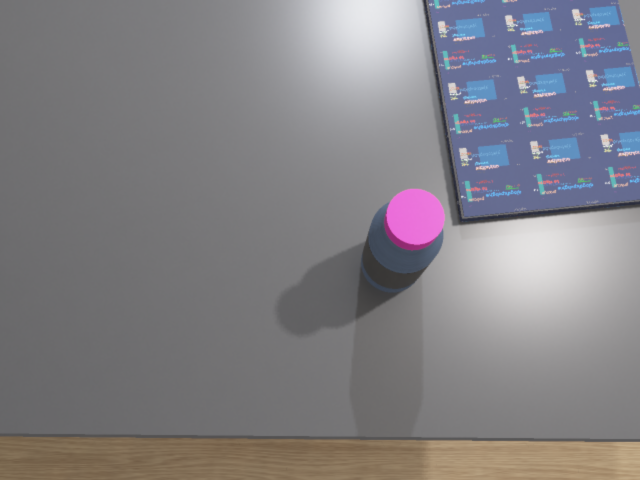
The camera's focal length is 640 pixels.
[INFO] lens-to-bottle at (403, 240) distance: 32.8cm
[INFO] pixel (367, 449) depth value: 104.4cm
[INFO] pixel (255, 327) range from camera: 42.8cm
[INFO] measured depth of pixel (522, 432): 41.2cm
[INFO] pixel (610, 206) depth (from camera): 44.9cm
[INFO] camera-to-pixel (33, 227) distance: 44.4cm
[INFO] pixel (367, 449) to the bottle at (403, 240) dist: 79.4cm
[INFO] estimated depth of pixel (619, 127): 45.0cm
